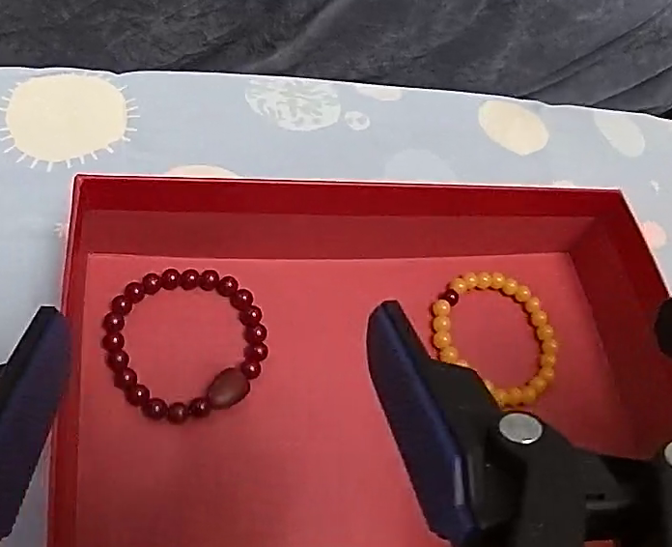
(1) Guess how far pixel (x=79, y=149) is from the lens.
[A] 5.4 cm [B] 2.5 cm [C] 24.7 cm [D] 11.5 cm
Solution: C
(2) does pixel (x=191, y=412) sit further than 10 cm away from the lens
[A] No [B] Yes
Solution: B
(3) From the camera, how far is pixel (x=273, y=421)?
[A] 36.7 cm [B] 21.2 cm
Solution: B
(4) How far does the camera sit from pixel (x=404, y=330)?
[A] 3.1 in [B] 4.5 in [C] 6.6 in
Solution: B
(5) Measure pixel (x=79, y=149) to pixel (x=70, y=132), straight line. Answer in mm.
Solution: 12 mm
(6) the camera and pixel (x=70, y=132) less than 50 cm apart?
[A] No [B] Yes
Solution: B
